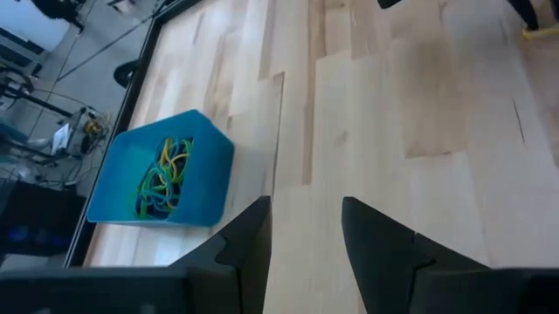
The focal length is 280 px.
Looking through the camera, the blue bin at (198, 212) is about 29 cm away.
In this camera frame, the fingers aim at the blue bin once they move down.
The horizontal offset in the image from the tool tip to the blue bin is 10 cm to the left.
